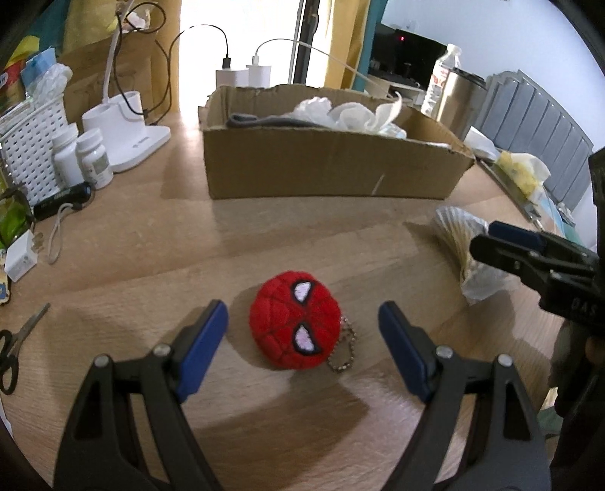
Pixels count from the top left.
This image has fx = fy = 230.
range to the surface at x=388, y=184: 19.7cm
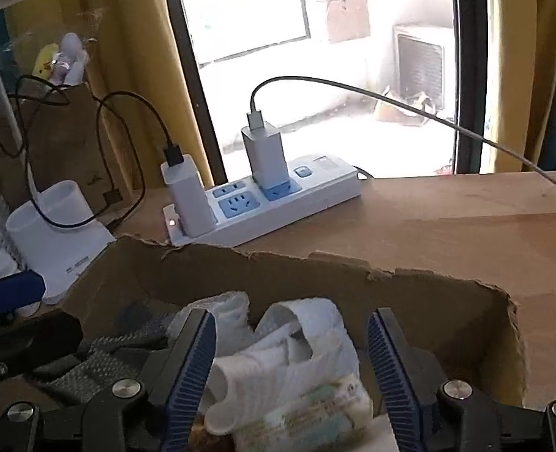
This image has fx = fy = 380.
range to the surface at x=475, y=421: 6.2cm
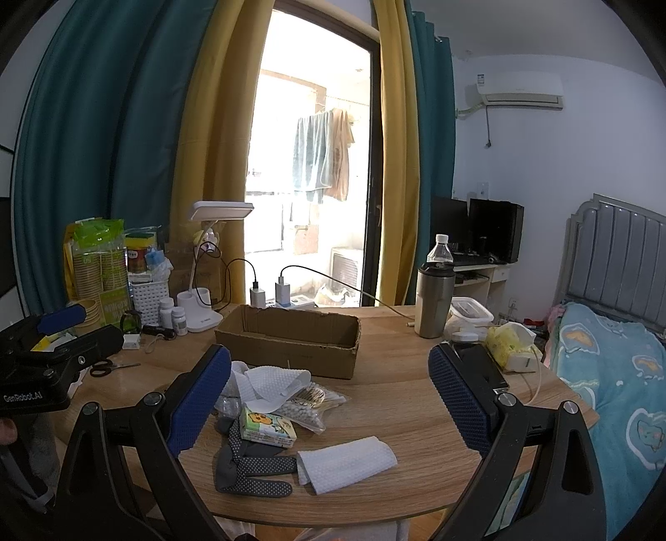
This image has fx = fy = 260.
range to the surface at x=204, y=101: 57.2cm
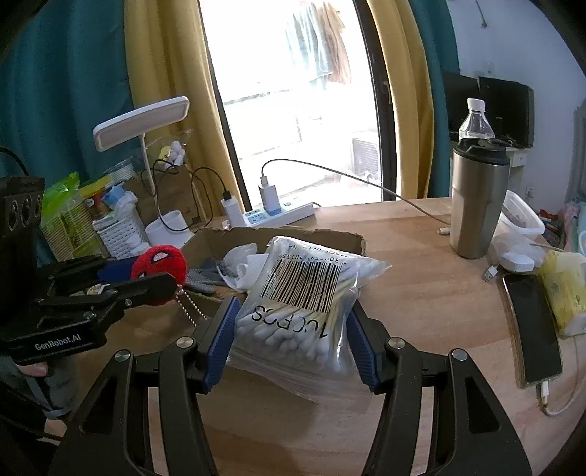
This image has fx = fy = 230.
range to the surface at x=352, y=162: 171.5cm
